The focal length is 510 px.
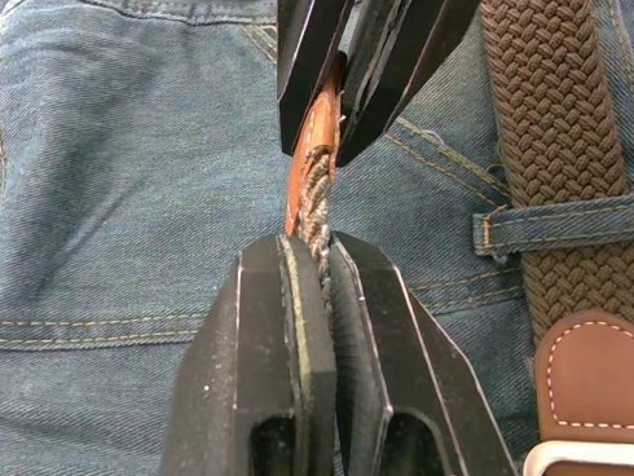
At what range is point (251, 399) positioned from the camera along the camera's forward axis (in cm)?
5.7

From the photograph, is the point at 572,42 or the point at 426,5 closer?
the point at 426,5

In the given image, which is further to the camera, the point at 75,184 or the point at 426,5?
the point at 75,184

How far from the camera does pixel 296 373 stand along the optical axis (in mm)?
61

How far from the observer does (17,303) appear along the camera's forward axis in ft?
0.564

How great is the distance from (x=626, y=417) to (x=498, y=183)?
0.236 ft

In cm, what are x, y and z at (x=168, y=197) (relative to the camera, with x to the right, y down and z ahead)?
(-5.6, -1.5, 18.9)

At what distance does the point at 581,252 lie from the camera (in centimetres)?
14.5

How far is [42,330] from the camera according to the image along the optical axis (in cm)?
16.9

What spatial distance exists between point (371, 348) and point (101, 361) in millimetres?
134

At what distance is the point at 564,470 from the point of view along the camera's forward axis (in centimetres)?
12.6

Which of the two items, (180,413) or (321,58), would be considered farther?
(321,58)

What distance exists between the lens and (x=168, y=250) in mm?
182

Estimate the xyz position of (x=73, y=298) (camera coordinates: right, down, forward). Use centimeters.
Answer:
(-8.6, 2.1, 17.5)

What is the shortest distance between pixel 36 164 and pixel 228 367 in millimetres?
161

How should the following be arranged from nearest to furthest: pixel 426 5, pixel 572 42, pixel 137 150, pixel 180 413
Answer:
1. pixel 180 413
2. pixel 426 5
3. pixel 572 42
4. pixel 137 150

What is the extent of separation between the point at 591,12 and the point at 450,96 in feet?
0.168

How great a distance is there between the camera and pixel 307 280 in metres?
0.075

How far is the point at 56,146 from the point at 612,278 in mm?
190

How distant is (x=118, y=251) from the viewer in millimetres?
182

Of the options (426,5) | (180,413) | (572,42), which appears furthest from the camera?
(572,42)

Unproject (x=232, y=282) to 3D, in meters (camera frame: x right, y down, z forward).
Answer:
(-0.012, 0.006, 0.073)

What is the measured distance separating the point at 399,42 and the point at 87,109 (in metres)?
0.149
